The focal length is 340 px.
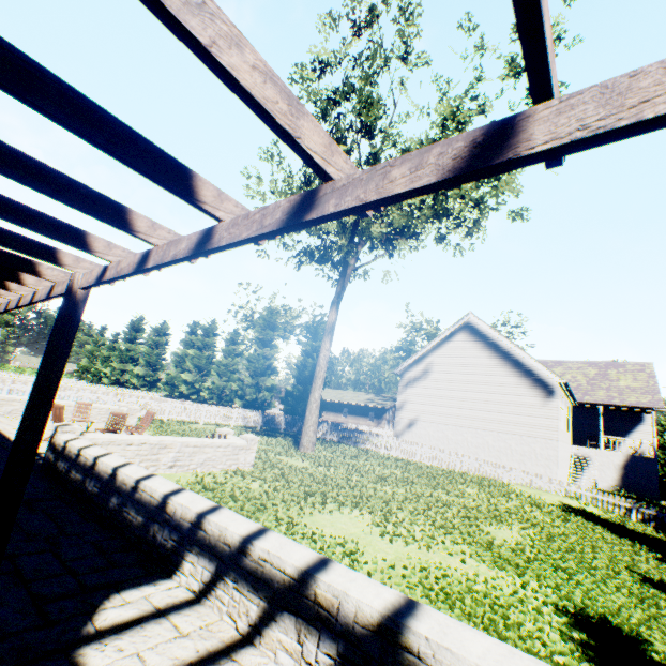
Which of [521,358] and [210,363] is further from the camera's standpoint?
[210,363]

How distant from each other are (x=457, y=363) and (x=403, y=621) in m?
22.9

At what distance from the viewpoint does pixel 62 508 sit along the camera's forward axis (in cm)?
542

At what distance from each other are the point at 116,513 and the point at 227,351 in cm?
3868

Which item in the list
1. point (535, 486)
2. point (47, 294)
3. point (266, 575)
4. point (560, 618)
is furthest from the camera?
point (535, 486)

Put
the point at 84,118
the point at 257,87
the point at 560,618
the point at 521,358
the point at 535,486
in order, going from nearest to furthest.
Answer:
the point at 257,87 < the point at 84,118 < the point at 560,618 < the point at 535,486 < the point at 521,358

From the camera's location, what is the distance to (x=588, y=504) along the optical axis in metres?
15.3

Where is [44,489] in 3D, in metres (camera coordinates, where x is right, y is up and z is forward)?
(-5.12, -2.79, 6.12)

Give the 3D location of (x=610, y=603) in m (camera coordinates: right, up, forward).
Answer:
(5.21, -5.07, 6.34)

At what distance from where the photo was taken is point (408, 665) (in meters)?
2.25

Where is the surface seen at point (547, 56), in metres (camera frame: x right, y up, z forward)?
(0.55, 0.71, 0.88)

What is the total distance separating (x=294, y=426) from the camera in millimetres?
30337

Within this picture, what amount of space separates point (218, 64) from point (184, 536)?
14.8 feet

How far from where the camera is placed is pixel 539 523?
1086cm

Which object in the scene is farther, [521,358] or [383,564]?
[521,358]

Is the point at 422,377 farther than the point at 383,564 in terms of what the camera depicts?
Yes

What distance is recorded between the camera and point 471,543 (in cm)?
773

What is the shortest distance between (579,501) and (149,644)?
743 inches

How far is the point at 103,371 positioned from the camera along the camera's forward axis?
200 feet

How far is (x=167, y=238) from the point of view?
252cm

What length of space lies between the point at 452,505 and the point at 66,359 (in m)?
11.1

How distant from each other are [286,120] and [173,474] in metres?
9.63

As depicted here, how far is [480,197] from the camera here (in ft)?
55.7
